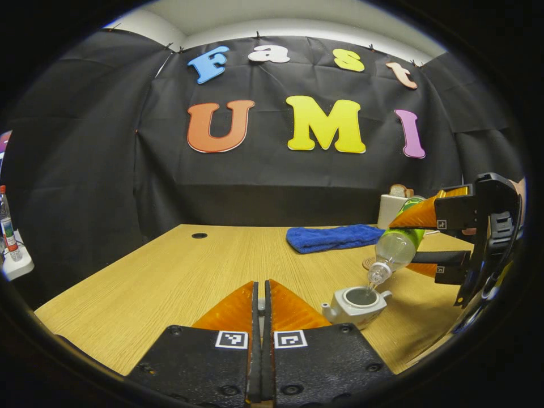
depth of pixel <373, 260> -> ~374 mm.
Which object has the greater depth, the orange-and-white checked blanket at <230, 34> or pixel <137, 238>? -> Orange-and-white checked blanket not found.
Are the camera and pixel <226, 114> more than 340 mm apart? -> Yep.
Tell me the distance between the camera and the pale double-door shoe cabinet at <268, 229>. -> Not in the image.
Where in the image do you see the table, and how far from the camera (in mm)? -> <169, 272>, 300 mm
